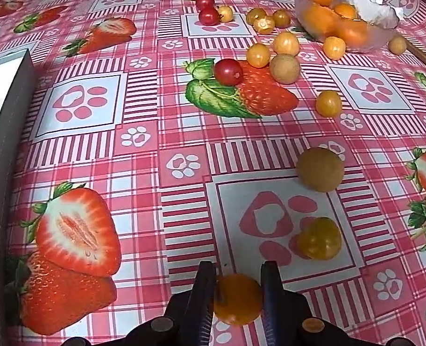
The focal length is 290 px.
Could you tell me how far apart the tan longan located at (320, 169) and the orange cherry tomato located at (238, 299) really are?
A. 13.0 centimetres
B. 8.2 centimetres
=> B
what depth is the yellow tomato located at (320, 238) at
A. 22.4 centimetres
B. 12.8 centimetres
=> B
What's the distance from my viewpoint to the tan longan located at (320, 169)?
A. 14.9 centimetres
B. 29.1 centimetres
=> A
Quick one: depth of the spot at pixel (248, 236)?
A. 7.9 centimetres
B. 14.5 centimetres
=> B
